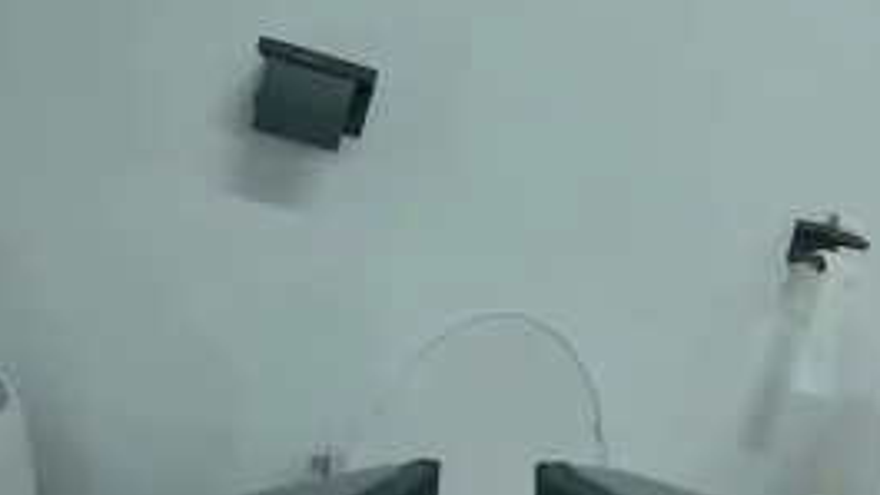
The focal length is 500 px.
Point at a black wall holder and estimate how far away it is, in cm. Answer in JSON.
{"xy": [313, 98], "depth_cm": 67.9}
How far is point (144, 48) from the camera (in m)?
0.696
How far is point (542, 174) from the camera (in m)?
0.878
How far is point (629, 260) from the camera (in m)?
0.940
